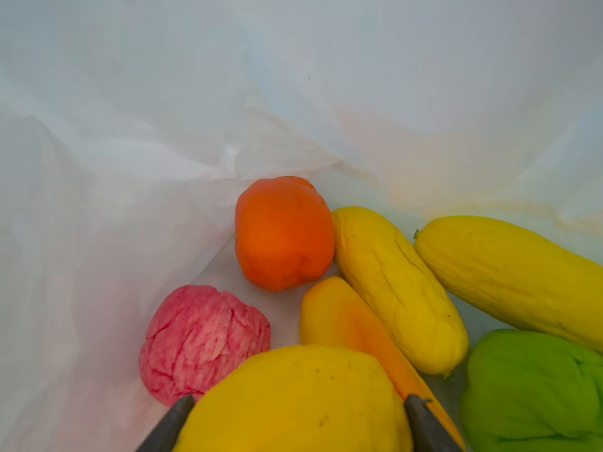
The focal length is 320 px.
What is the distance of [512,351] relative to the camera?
16.5 cm

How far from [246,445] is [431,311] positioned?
144 mm

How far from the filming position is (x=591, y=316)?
0.159m

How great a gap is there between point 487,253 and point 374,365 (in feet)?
0.440

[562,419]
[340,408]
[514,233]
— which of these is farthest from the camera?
[514,233]

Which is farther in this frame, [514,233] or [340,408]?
[514,233]

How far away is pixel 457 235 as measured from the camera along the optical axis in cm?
19.7

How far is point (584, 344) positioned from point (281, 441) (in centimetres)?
17.6

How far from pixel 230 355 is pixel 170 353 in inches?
1.14

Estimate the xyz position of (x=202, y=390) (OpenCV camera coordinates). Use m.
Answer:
(-0.048, 0.075, 0.149)

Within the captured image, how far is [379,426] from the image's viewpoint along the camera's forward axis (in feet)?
0.238

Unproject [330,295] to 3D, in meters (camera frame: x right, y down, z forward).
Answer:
(0.018, 0.040, 0.191)

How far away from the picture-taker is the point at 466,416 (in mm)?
167

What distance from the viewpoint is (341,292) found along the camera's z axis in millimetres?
193

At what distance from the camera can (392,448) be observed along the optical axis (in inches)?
2.76

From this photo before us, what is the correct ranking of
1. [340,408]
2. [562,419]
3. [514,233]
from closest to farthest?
[340,408] < [562,419] < [514,233]

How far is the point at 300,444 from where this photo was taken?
0.213 ft

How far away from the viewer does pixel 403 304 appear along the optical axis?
7.32 inches

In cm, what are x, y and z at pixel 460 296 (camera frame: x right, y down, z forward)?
(9.9, 4.2, 20.0)

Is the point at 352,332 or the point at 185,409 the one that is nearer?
the point at 185,409

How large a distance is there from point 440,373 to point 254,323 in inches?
4.16

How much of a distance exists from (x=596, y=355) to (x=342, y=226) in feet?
0.471

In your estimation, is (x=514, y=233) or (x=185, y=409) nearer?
(x=185, y=409)
